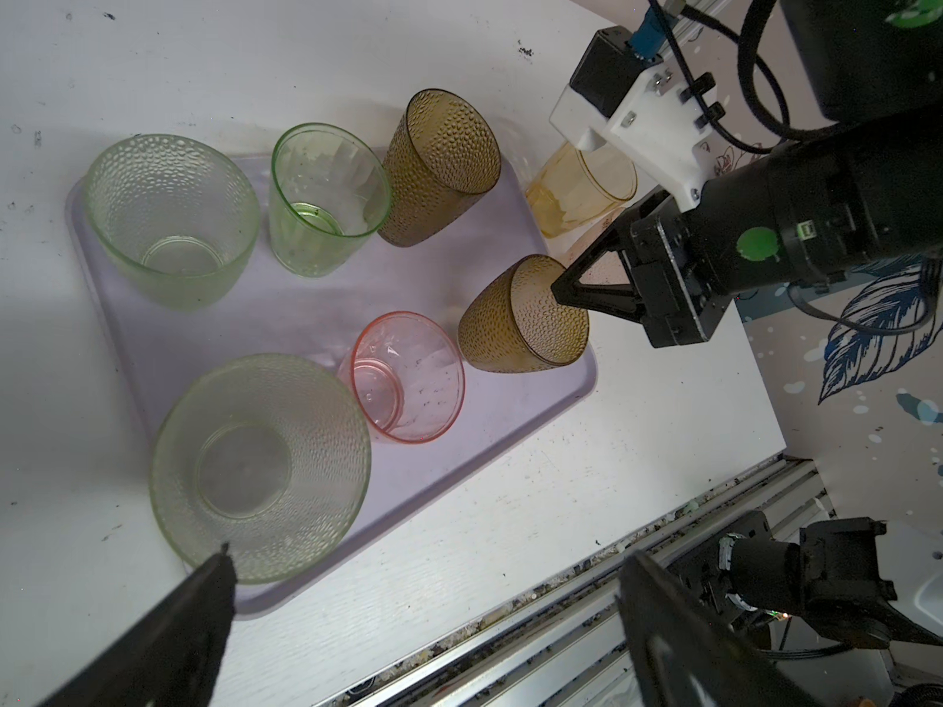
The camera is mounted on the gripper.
How far ahead of your fingertips is the tray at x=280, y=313, counting only the way the gripper faces?
(A) 323 mm
(B) 203 mm
Answer:
B
For the tray, what's the left/right correction for the gripper?
(A) right by 100 mm
(B) left by 100 mm
Answer:
B
